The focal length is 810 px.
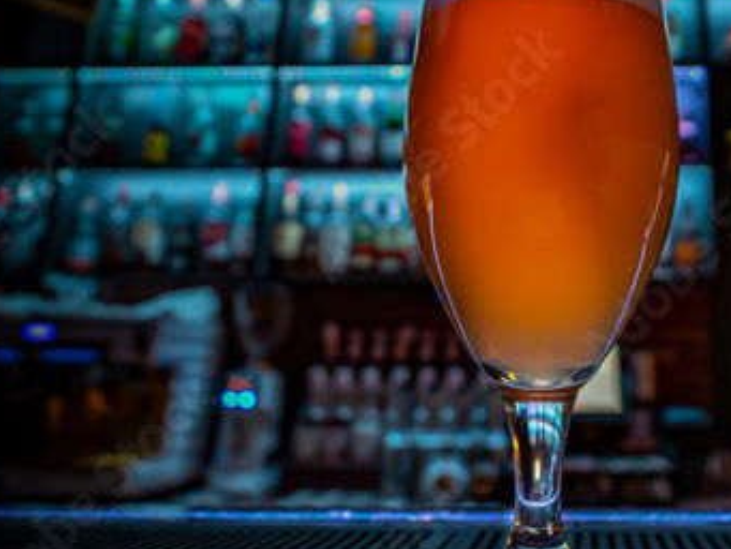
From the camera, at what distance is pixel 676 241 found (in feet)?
9.64

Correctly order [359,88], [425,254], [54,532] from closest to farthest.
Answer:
1. [425,254]
2. [54,532]
3. [359,88]

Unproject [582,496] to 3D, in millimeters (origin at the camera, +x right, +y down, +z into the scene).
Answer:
(698, 722, 2521)

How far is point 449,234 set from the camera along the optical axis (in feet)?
1.50

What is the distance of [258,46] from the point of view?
368cm

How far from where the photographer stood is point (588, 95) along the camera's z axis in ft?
1.39

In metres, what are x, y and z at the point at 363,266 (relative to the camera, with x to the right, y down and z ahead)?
(0.01, -0.03, 3.18)

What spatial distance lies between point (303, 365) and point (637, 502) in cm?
140

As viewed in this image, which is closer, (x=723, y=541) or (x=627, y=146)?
(x=627, y=146)

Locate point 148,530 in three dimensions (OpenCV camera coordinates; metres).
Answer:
(-0.15, 0.19, 0.65)

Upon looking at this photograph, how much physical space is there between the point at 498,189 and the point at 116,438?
249 cm

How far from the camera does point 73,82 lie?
3.72 meters

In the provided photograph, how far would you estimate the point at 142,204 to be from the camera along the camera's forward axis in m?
3.67

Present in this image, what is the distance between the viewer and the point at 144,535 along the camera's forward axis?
63 centimetres

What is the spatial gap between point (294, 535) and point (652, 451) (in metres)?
2.24

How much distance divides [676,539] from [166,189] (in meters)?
3.33

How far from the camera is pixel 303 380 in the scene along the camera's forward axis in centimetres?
323

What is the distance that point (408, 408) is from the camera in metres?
2.90

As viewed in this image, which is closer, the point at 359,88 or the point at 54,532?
the point at 54,532

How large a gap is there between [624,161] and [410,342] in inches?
105

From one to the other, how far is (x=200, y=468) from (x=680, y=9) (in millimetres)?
2600

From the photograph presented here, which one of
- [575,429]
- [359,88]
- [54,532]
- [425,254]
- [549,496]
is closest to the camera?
[549,496]

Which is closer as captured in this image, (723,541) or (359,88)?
(723,541)
